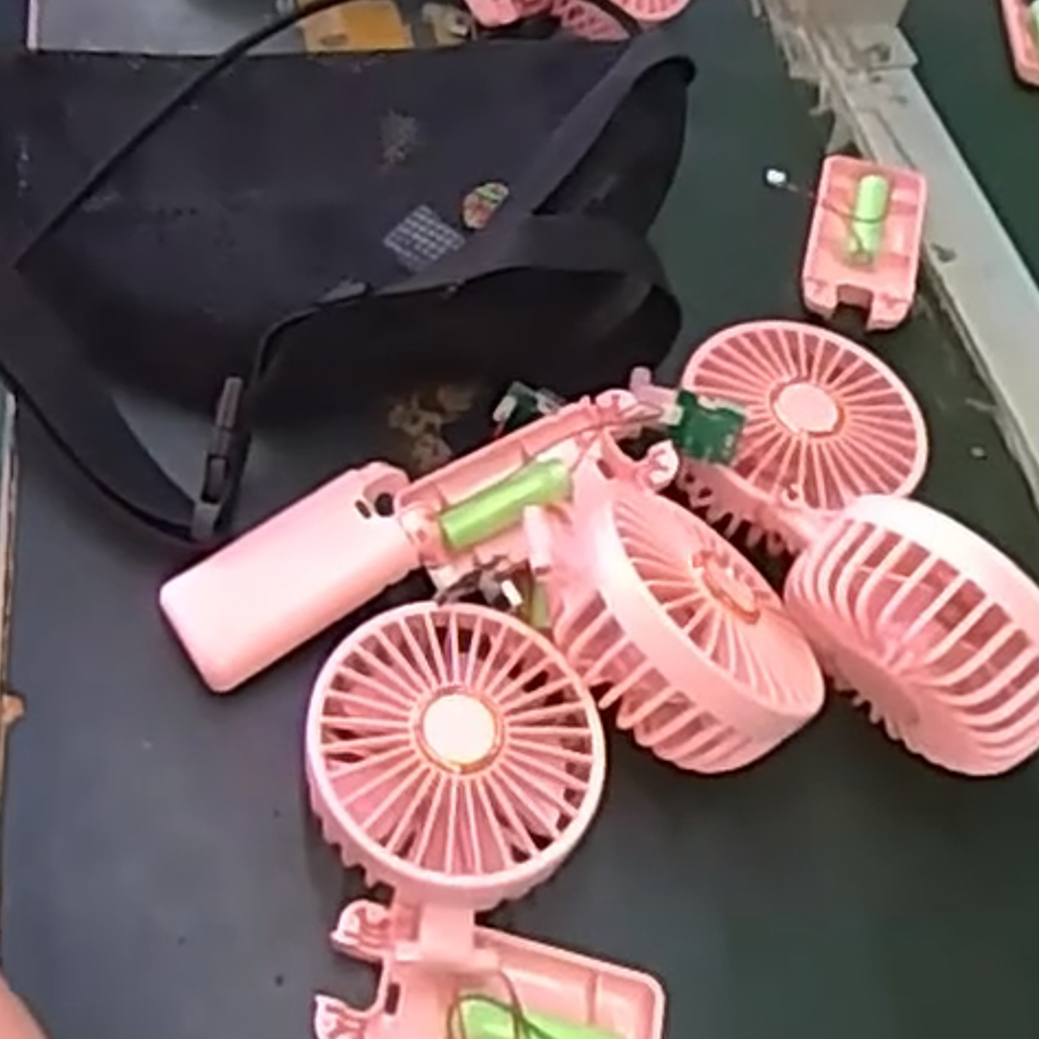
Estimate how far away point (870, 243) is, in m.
0.592
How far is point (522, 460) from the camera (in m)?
0.468
